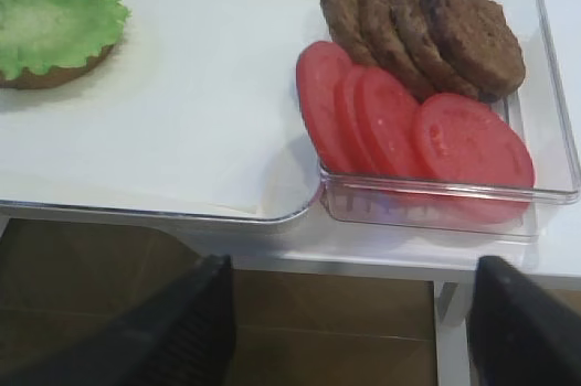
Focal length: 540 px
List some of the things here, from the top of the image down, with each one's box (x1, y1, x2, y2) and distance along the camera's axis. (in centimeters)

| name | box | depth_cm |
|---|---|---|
| red tomato slice | [296, 42, 356, 173] | 28.4 |
| brown burger patty | [0, 45, 114, 89] | 34.8 |
| red tomato slice | [335, 65, 378, 174] | 27.1 |
| red tomato slice | [355, 67, 424, 178] | 29.6 |
| red tomato slice | [413, 94, 535, 224] | 31.3 |

